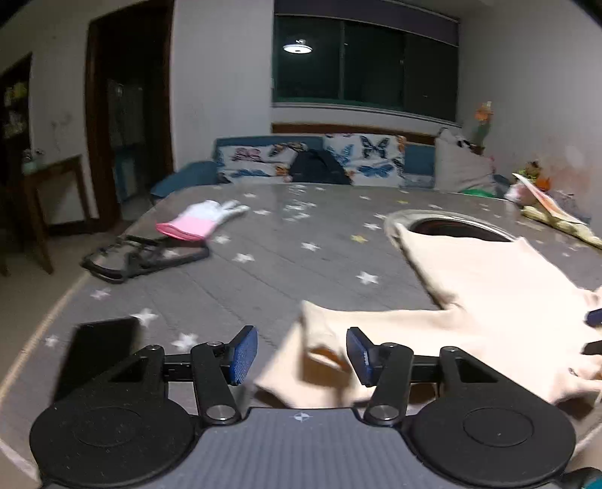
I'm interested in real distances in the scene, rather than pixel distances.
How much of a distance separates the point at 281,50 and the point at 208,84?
102.3 centimetres

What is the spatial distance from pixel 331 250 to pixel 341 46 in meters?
2.852

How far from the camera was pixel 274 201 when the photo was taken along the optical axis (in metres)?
0.546

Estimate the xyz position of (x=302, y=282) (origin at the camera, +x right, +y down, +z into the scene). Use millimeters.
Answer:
(-1, 18, 296)

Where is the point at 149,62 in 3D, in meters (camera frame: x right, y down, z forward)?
(-1.598, -2.106, 1.997)

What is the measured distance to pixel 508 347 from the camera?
0.194 meters

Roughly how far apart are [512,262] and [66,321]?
0.592m

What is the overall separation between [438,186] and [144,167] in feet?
10.763

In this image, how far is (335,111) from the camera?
232.1cm

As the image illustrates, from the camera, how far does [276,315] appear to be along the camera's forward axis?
0.248m

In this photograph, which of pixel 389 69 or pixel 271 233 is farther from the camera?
pixel 389 69

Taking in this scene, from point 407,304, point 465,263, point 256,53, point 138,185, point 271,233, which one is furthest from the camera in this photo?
point 138,185

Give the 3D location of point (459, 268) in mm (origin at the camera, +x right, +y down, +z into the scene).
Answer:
(198, 4, 318)

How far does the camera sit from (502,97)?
69.43 inches

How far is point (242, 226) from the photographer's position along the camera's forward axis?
430mm

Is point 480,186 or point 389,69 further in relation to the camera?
point 389,69

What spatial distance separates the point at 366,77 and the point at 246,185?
2.541 metres

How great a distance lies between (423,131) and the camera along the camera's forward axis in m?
2.438

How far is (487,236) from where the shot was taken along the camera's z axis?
0.446 meters

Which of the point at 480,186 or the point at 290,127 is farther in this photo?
the point at 290,127

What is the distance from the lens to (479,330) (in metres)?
0.214

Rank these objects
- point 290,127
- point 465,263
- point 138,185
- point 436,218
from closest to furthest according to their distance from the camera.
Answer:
point 465,263, point 436,218, point 290,127, point 138,185

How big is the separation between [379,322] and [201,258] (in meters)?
0.225
